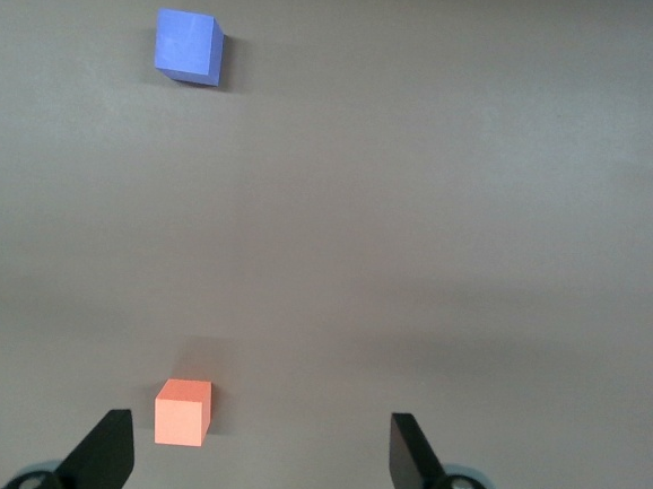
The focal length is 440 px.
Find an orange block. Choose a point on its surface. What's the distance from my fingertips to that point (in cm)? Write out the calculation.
Where the fingertips would meet: at (265, 420), depth ~ 16.4 cm
Orange block: at (184, 400), depth ~ 55.6 cm
Forward = object depth - fingertip depth = 55.6 - 16.4 = 39.2 cm
Right of the fingertips ~ -12.9 cm
Down from the fingertips ~ 11.7 cm
Total distance = sqrt(forward**2 + right**2 + down**2) = sqrt(39.2**2 + (-12.9)**2 + 11.7**2) = 42.9 cm
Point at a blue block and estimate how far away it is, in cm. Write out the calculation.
Location: (190, 38)
Opposite edges: (156, 43), (221, 51)
Span in pixels = sqrt((221 - 156)**2 + (51 - 43)**2) = 65 px
Physical span ~ 7.1 cm
Depth = focal length * physical span / span in pixels = 440 * 7.1 / 65 = 48.1 cm
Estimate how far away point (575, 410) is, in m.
0.608
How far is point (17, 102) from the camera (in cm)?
53.4
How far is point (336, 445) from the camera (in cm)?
62.4
